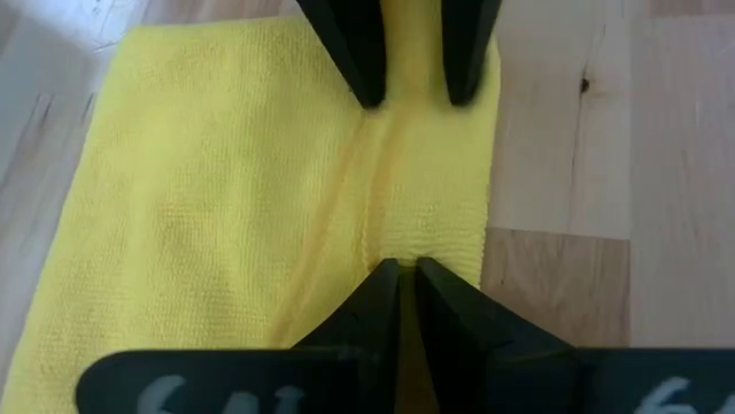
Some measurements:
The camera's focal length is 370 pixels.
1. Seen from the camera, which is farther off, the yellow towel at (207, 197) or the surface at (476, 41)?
The yellow towel at (207, 197).
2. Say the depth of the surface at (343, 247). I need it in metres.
0.111 metres.
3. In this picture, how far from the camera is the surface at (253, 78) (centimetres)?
13.2 centimetres.
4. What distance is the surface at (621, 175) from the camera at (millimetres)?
103 millimetres.
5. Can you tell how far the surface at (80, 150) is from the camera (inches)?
6.3 inches.
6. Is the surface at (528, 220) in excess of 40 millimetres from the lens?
Yes.
